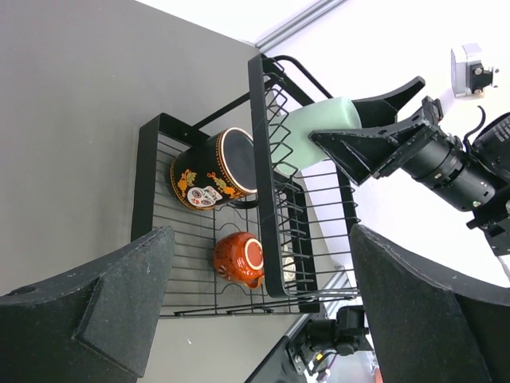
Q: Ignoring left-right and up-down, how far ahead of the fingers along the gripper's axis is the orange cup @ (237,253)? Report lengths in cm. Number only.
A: 15.6
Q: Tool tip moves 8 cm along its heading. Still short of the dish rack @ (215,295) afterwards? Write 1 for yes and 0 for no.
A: 1
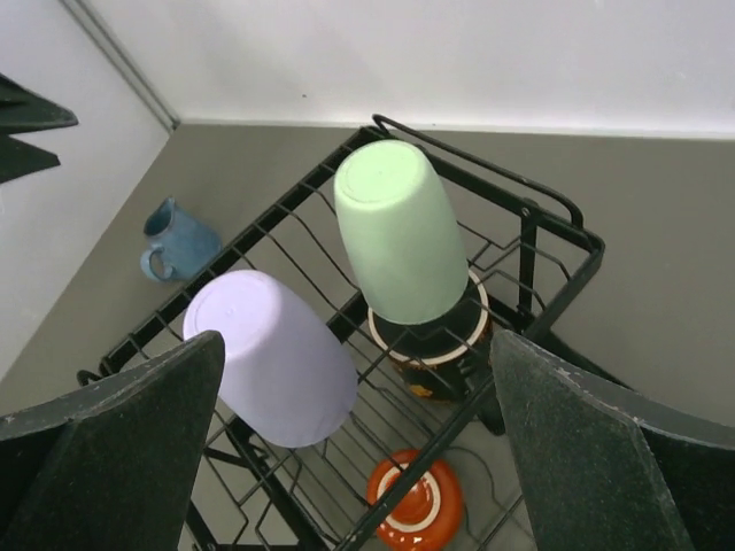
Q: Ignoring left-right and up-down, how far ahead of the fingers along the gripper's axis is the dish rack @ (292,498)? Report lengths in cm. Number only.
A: 3.8
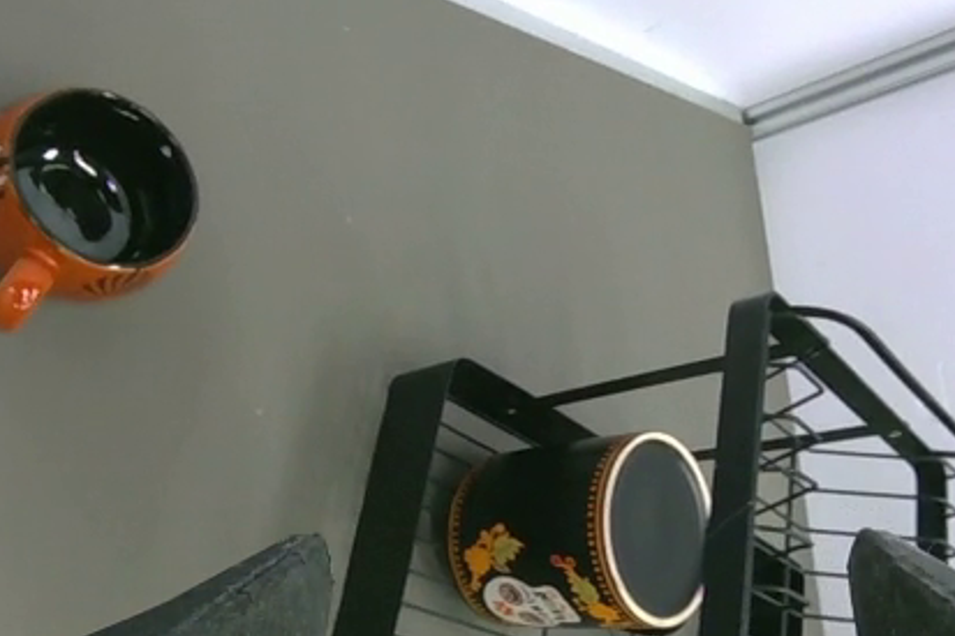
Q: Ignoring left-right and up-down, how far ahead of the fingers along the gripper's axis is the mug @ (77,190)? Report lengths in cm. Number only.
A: 24.0
